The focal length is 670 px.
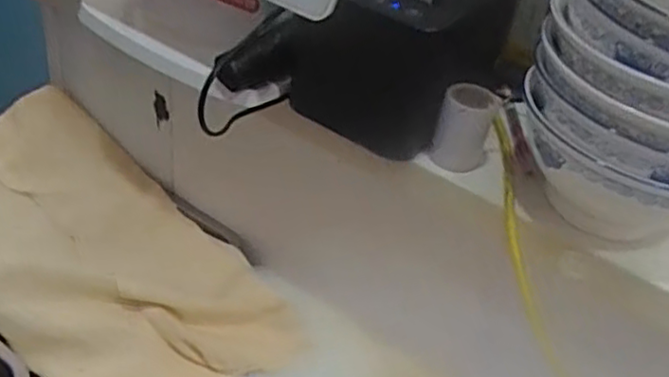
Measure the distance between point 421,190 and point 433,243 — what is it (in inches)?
2.51

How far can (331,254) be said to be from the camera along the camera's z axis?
0.712 metres

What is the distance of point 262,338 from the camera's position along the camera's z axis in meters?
0.688

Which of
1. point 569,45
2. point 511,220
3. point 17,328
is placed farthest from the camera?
point 17,328

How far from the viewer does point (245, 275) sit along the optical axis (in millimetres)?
733

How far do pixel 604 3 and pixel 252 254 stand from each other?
491 millimetres

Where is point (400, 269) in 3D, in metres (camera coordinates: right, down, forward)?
(0.066, 0.082, 0.675)

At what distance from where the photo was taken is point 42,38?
89.7cm

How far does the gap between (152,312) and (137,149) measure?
10.28 inches

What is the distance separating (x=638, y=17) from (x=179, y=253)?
51.6cm

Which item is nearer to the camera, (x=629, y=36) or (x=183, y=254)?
(x=629, y=36)

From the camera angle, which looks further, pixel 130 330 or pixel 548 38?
pixel 130 330

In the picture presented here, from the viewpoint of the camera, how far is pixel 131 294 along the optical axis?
2.175 ft

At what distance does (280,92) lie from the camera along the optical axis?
24.35 inches

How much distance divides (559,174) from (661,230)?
0.098 metres

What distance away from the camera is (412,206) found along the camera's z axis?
0.620 meters

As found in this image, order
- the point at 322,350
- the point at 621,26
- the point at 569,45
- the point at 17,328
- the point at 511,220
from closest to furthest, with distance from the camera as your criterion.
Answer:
the point at 621,26 < the point at 569,45 < the point at 511,220 < the point at 17,328 < the point at 322,350

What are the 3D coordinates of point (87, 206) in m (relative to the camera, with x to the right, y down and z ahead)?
(-0.296, 0.021, 0.791)

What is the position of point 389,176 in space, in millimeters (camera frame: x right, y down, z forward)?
(50, -11, 606)

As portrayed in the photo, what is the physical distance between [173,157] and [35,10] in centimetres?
27.5

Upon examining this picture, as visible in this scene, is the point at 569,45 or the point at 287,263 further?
the point at 287,263

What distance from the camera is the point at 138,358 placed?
2.092 feet

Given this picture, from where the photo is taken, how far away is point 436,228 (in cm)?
62.3
